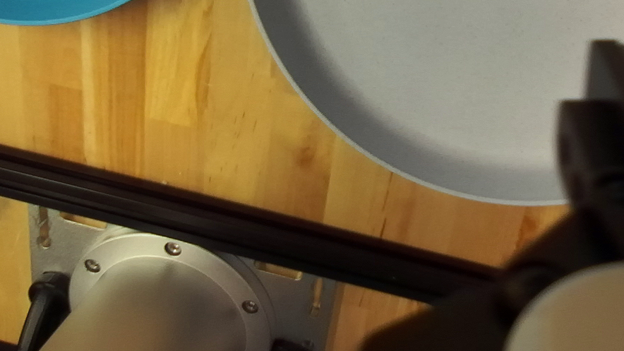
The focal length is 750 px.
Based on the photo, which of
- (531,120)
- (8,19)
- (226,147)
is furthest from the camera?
(226,147)

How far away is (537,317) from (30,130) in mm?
415

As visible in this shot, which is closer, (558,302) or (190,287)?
(558,302)

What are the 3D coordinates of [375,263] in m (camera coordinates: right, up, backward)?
(0.035, -0.047, -0.410)

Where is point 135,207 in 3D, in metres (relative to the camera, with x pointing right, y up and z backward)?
(-0.097, -0.017, -0.439)

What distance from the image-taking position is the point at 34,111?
439 millimetres

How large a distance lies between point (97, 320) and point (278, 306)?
0.10 m

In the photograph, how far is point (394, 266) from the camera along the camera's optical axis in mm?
408

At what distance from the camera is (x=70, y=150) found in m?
0.45

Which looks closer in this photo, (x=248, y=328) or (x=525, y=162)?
(x=525, y=162)

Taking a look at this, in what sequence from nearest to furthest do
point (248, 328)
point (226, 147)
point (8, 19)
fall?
1. point (8, 19)
2. point (226, 147)
3. point (248, 328)

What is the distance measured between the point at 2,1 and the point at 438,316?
0.35 metres

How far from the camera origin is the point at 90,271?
474 millimetres

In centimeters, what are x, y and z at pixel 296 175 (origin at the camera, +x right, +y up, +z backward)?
(-0.8, 0.1, -41.5)

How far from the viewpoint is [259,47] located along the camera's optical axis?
1.250 feet

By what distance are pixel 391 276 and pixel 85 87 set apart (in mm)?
194

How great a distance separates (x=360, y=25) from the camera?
0.36m

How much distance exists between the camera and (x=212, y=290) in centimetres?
44.0

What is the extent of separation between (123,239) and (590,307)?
41.2 centimetres

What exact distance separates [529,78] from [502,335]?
0.27 metres

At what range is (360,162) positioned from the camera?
0.40 meters

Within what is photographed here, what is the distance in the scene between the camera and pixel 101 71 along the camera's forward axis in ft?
1.36

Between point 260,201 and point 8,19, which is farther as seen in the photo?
point 260,201
